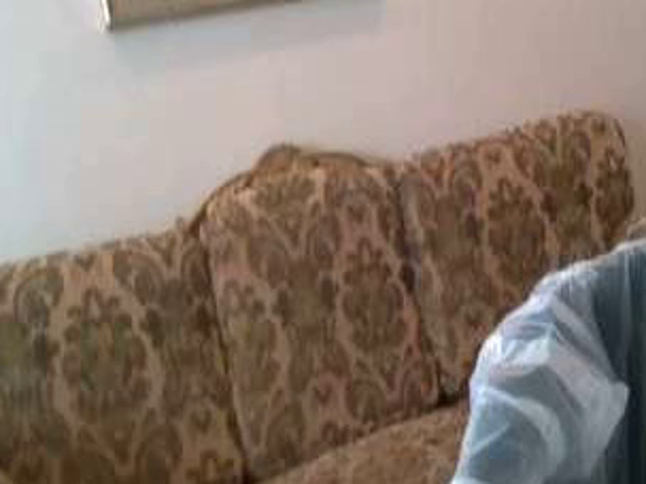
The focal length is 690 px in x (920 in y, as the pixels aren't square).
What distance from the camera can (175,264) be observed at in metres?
1.773

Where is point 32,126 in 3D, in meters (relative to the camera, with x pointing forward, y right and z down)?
(1.961, -0.744, -0.224)

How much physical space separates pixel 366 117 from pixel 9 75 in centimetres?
96.6

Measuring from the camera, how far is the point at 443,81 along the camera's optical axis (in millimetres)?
2229

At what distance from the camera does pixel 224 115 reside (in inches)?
81.69

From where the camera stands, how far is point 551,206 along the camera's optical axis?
6.385ft

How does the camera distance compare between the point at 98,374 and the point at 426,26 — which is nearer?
the point at 98,374

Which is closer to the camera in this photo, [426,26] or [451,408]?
[451,408]

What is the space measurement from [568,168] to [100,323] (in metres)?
1.306

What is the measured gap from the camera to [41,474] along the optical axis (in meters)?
1.621

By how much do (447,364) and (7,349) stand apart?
105.4 centimetres

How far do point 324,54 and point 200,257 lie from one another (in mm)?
647

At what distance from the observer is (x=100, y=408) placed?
65.79 inches

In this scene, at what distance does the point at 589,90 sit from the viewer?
232.3 cm

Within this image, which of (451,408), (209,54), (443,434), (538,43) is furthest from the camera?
(538,43)

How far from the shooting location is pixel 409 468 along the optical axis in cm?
147.0

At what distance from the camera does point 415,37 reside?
86.98 inches

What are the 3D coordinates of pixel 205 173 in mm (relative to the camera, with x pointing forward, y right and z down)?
(2059, -322, -146)

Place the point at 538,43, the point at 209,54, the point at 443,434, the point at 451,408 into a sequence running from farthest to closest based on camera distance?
the point at 538,43
the point at 209,54
the point at 451,408
the point at 443,434

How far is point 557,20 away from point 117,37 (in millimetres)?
1403

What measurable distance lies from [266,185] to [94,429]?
0.613 m

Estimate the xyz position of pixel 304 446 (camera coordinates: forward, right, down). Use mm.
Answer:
(1743, -38, 386)

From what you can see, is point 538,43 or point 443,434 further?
point 538,43
